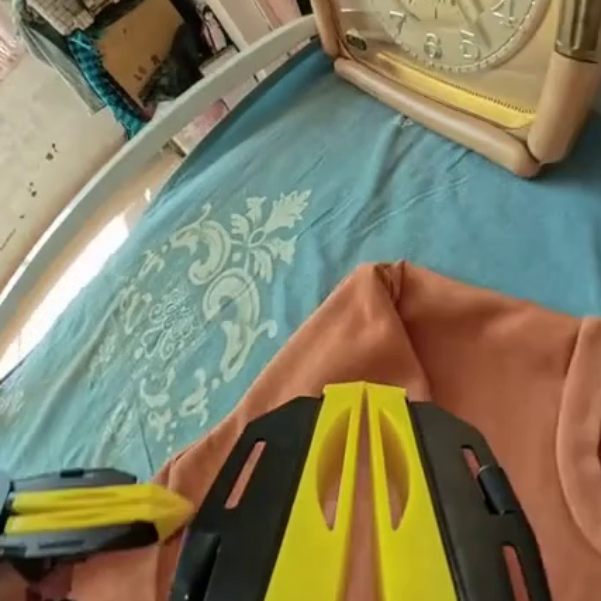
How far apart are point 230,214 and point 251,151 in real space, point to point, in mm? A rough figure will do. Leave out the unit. 129
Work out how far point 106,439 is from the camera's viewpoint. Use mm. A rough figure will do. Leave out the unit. 494
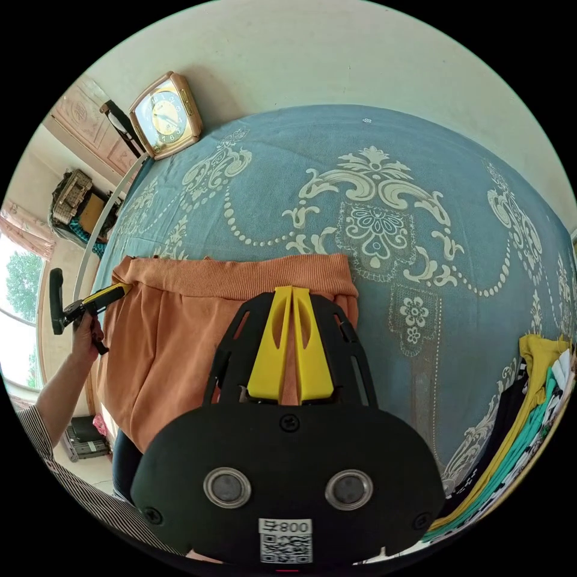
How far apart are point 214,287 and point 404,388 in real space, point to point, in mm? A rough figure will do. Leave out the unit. 313
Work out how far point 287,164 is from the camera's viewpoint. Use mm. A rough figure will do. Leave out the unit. 320
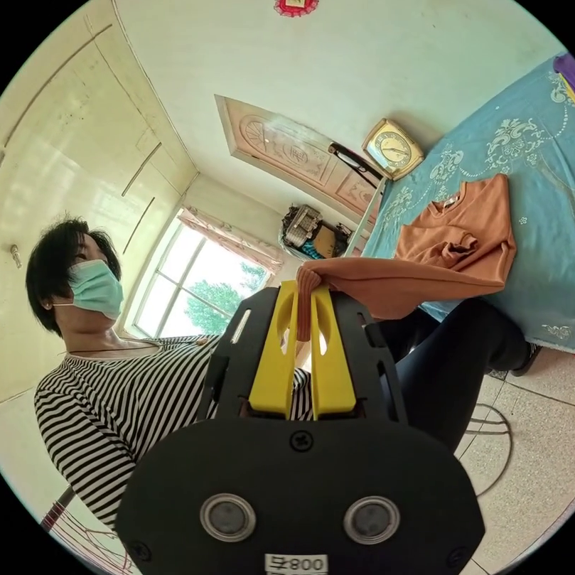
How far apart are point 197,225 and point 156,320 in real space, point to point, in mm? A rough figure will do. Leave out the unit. 2477
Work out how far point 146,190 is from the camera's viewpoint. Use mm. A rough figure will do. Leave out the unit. 2786
